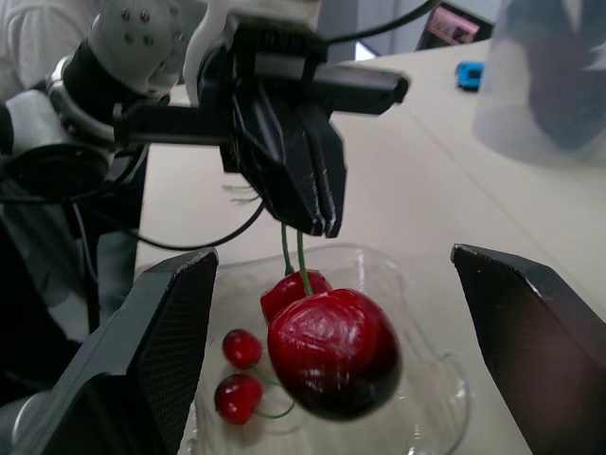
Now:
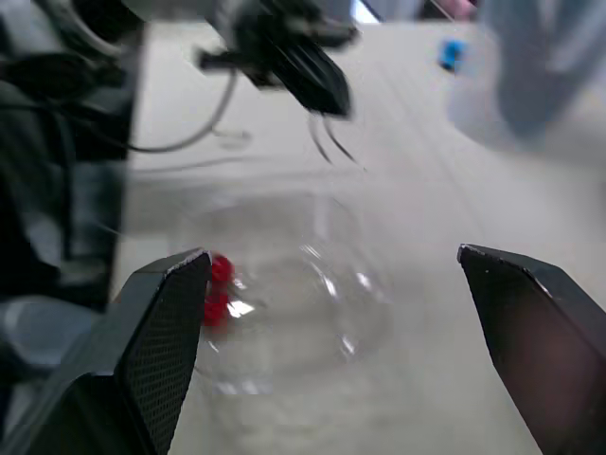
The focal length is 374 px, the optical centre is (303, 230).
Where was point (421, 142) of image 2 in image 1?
[452, 169]
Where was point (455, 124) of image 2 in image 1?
[486, 145]
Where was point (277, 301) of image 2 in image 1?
hidden
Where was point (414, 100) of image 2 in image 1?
[436, 126]
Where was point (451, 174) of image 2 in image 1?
[492, 200]
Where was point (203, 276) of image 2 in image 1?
on the gripper
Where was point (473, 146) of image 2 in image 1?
[511, 166]
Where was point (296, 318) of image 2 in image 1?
hidden
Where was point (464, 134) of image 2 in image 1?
[498, 154]
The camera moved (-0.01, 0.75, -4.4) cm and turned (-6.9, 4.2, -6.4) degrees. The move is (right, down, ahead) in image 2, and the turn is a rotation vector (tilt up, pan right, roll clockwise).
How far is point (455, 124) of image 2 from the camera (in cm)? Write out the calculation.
Same point in image 1: (486, 145)
Lens distortion: small
Corrected for the turn = (486, 145) rotated by (6.9, -4.2, 6.4) degrees = (469, 120)
Shift in x = 469 − 455 = 14 px
Pixels from centre = 469 − 303 = 166 px
Depth = (focal length × move right − pixels from centre × move ahead) ÷ shift = (374 × (-0.01) − 166 × (-4.4)) ÷ 14 = (-3.74 − (-730.4)) ÷ 14 = 726.66 ÷ 14 = 51.9 cm
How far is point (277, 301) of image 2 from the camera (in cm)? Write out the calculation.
Same point in image 1: hidden, so can't triangulate
Estimated depth ≈ 33.6 cm
